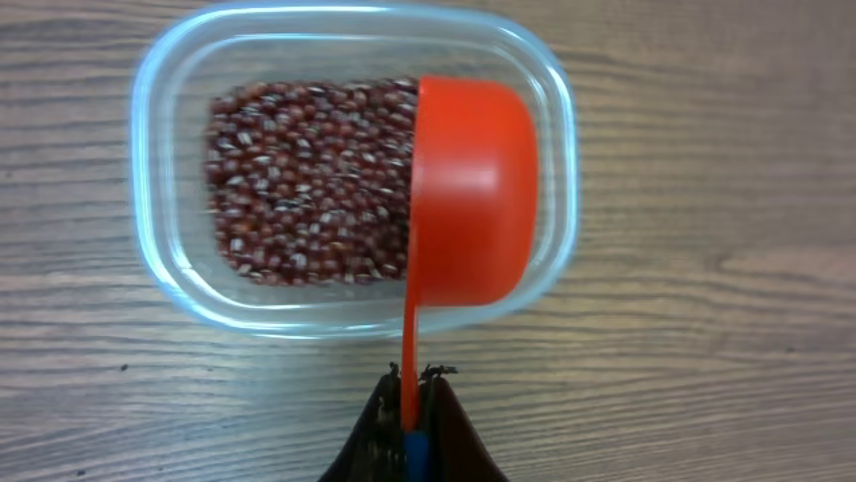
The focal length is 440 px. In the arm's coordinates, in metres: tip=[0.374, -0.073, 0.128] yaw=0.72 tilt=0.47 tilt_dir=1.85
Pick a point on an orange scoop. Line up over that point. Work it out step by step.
Orange scoop: at (474, 186)
Spot straight below the gripper: (370, 304)
Gap right in the image ≈ 0.010 m
Gap up in the image ≈ 0.046 m
Image right, in the arm's axes = (cos(yaw), sin(yaw)) = (cos(0.72), sin(0.72)) = (0.752, 0.659)
Image up, in the arm's axes = (-sin(yaw), cos(yaw)) = (-0.659, 0.752)
Move = gap right × image right + gap up × image up = 0.010 × (0.752, 0.659) + 0.046 × (-0.659, 0.752) = (-0.023, 0.041) m
Target = tip + move = (0.374, -0.073) + (-0.023, 0.041) = (0.351, -0.032) m
Length of the move = √((-0.023)² + 0.041²) = 0.047 m
Lined up already (within 0.02 m)? 0.047 ≥ 0.02, so no
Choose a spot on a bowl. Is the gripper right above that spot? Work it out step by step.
Bowl: at (185, 59)
Spot straight below the gripper: (370, 304)
Gap right in the image ≈ -0.068 m
Gap up in the image ≈ 0.093 m
Image right, in the arm's axes = (cos(yaw), sin(yaw)) = (cos(0.72), sin(0.72)) = (0.752, 0.659)
Image up, in the arm's axes = (-sin(yaw), cos(yaw)) = (-0.659, 0.752)
Move = gap right × image right + gap up × image up = -0.068 × (0.752, 0.659) + 0.093 × (-0.659, 0.752) = (-0.112, 0.025) m
Target = tip + move = (0.374, -0.073) + (-0.112, 0.025) = (0.262, -0.048) m
Length of the move = √((-0.112)² + 0.025²) = 0.115 m
Lined up (within 0.02 m)? 0.115 ≥ 0.02, so no
